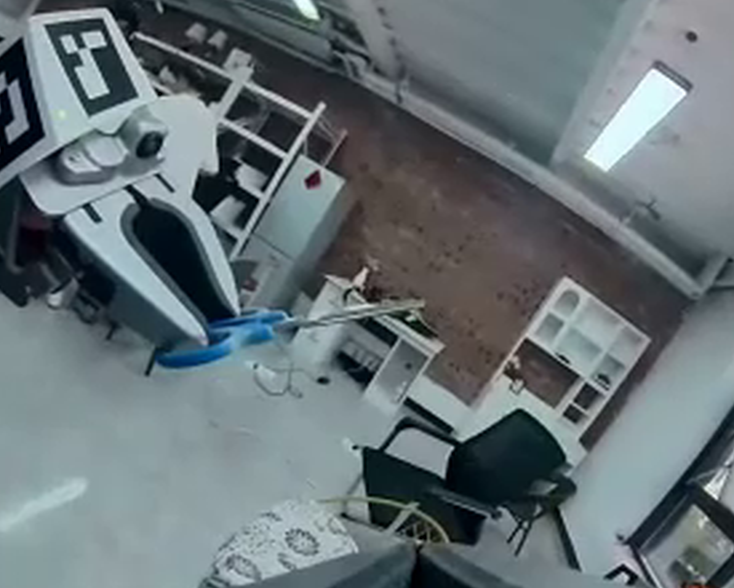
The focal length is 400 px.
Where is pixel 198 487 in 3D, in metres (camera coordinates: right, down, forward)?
(-0.814, 0.886, 1.715)

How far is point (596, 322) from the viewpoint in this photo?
3.565m

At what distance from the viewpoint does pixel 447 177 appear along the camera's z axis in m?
4.203

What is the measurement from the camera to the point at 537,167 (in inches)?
139.86

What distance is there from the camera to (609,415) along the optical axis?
11.894 ft

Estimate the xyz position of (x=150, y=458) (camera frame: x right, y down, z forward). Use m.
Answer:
(-1.043, 0.746, 1.718)

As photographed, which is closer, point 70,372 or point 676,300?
point 70,372

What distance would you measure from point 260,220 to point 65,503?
10.527 feet

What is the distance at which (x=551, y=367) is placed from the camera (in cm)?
379.3

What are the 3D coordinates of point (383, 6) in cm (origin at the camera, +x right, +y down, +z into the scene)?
(8.5, -257.4, 327.9)

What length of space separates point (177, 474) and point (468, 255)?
11.023 ft

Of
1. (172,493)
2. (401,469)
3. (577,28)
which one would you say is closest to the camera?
(172,493)

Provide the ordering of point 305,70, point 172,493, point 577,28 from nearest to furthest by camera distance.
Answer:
point 172,493 → point 577,28 → point 305,70

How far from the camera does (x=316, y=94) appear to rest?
15.179 ft

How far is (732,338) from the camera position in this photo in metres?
2.551

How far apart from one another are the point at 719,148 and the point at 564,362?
2360 millimetres

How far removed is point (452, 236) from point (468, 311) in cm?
81.1

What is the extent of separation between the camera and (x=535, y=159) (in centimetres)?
389.3

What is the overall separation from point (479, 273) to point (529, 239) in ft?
2.108

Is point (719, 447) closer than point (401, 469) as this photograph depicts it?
No

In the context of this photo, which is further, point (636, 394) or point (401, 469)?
point (636, 394)

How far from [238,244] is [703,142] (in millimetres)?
3957

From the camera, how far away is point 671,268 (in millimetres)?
3229
